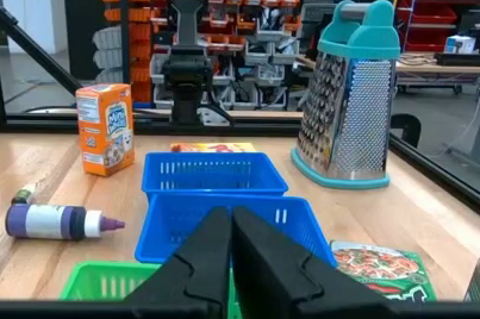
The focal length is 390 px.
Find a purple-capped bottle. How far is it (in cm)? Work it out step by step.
Pixel: (62, 223)
Edges: (6, 220), (124, 225)
Apparent span = sqrt((124 - 6)^2 + (225 - 220)^2) = 118 px
Real span ≈ 11.9 cm
Depth = focal length * real span / apparent span = 390 * 11.9 / 118 = 39.3 cm
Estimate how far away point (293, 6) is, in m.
2.20
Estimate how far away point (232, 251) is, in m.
0.09
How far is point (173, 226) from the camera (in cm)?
39.4
